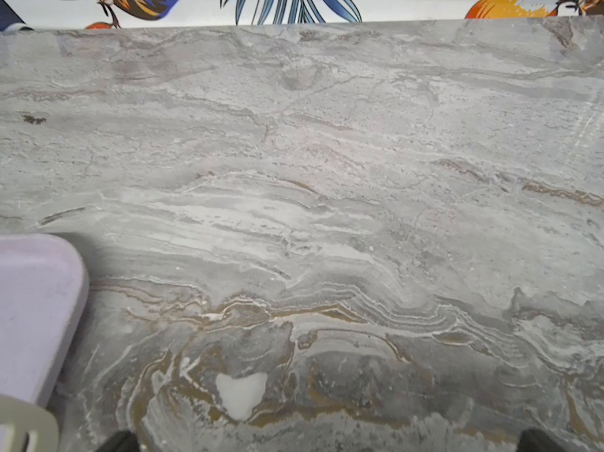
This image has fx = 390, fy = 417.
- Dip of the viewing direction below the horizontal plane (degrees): 49 degrees
